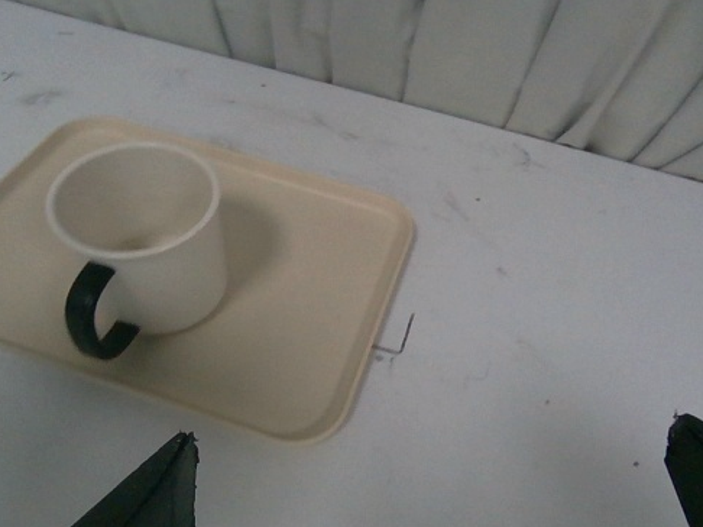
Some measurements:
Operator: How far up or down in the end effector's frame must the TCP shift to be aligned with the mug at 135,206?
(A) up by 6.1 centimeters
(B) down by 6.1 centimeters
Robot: (B)
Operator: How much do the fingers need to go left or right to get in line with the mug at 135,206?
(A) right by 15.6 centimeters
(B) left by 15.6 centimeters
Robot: (B)
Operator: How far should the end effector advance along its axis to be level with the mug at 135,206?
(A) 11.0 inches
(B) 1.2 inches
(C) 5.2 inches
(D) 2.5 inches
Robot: (A)
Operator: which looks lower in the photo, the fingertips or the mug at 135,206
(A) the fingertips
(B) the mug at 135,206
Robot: (A)
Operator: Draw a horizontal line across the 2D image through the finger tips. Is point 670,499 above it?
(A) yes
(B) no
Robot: (B)
